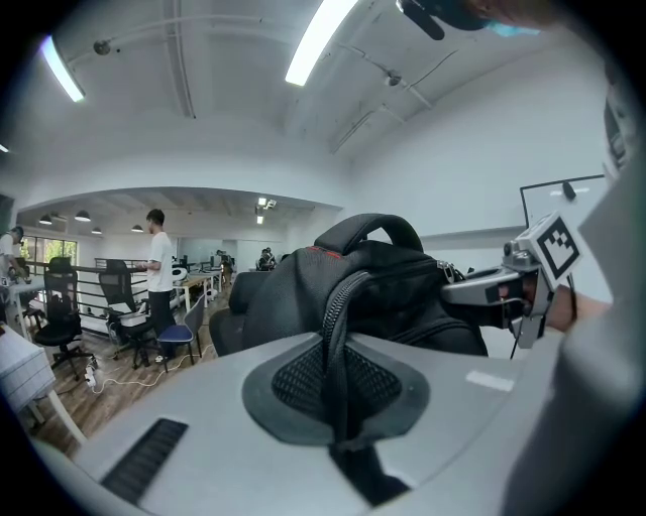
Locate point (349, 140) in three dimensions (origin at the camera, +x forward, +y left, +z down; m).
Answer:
(2.163, -0.394, -1.944)

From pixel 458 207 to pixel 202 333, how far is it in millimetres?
3788

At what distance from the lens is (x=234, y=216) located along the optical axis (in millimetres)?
5348

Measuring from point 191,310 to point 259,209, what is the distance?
431.6cm

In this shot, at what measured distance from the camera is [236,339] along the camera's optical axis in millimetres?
511

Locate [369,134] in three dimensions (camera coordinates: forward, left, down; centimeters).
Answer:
(198.2, -69.4, -194.4)

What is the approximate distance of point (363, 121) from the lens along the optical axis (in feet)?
5.569

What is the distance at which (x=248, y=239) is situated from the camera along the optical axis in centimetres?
551.8

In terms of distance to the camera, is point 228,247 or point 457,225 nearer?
point 457,225

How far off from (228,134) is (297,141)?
3.691 ft

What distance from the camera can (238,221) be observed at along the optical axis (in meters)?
5.432

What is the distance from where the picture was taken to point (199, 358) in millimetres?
1307

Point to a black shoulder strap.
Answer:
(375, 227)

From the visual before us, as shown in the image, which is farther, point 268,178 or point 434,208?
point 268,178

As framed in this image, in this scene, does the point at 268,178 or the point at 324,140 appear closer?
the point at 268,178

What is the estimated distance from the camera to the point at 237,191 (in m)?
1.934

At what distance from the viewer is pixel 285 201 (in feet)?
7.798

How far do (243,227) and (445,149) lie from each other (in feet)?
20.451
